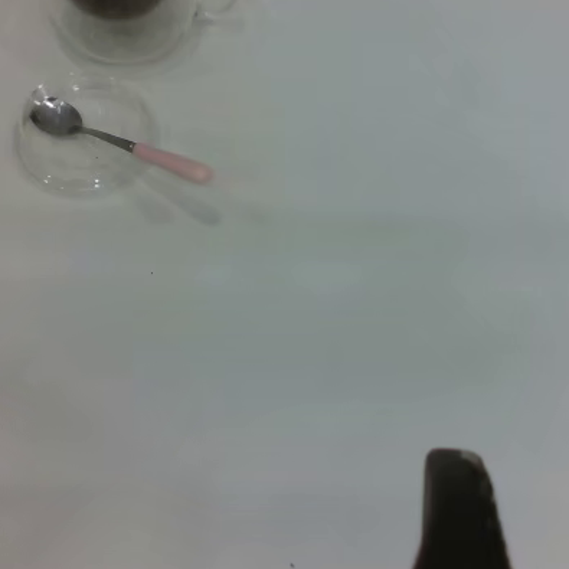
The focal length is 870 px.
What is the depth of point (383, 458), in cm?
47.2
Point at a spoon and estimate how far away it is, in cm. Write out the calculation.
Location: (52, 115)
Opposite edges: (34, 107), (202, 183)
Apparent size = √((202 − 34)² + (183 − 107)²) = 184 px
Physical size ≈ 12.1 cm
Distance = focal length × physical size / apparent size = 870 × 12.1 / 184 = 57.2 cm
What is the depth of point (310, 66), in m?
0.603
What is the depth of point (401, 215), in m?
0.547
